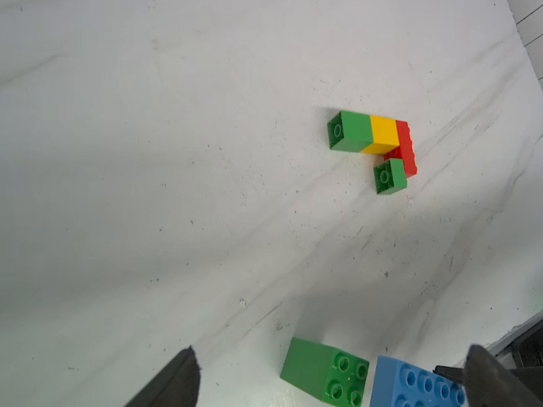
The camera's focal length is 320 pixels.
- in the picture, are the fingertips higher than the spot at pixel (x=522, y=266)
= no
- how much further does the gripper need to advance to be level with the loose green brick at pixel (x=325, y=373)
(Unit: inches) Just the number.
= 3.1
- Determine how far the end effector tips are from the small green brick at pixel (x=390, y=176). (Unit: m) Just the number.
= 0.288
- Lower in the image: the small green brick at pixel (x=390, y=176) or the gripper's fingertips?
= the gripper's fingertips
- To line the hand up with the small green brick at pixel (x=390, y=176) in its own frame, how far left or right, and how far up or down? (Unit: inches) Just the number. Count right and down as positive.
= (3.2, 2.9)
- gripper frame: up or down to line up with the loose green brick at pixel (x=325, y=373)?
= down
